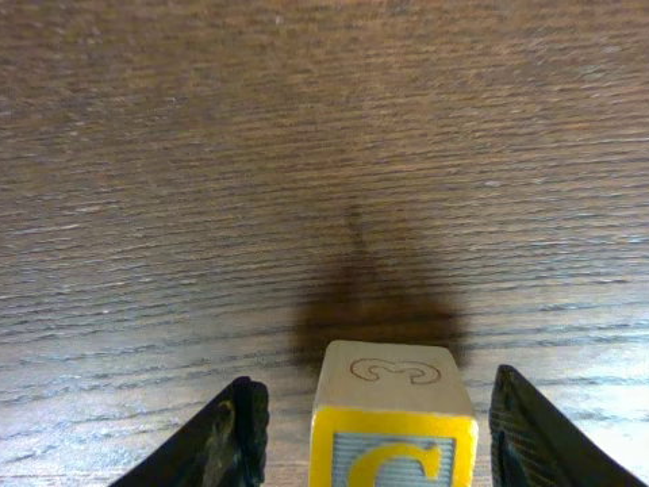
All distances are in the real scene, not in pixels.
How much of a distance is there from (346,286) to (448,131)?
0.04 meters

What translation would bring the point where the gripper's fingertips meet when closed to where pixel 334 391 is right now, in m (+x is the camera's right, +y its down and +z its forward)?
(-0.005, -0.006, -0.012)

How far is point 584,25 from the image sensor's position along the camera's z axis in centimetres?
8.9

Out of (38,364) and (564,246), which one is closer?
(564,246)

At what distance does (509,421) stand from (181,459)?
58 mm

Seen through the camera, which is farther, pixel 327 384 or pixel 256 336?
pixel 256 336

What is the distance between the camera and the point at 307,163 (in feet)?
0.33

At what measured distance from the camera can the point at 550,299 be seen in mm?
100

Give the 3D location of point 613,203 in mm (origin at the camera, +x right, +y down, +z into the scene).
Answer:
(66, -9, 95)

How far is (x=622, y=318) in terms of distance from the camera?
0.10 metres

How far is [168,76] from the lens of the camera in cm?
10.2

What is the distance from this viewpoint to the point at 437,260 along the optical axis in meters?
0.10

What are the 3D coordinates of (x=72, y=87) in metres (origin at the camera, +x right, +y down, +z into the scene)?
(-0.057, -0.036, 0.105)

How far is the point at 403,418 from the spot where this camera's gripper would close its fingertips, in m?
0.02

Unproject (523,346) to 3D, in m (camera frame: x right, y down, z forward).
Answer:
(0.049, 0.025, 0.103)

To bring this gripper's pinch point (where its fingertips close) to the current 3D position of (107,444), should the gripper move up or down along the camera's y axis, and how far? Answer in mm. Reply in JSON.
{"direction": "down", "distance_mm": 19}

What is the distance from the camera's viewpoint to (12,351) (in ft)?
0.39

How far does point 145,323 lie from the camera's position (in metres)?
0.11

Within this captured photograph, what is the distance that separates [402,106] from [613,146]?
4.8 centimetres

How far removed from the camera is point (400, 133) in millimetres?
98

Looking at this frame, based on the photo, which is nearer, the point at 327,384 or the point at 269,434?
the point at 327,384

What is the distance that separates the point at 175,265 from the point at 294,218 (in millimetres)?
31

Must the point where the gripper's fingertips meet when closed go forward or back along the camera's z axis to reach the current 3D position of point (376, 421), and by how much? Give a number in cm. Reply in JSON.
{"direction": "back", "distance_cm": 1.7}

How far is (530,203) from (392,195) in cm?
3.2

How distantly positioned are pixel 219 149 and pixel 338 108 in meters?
0.03
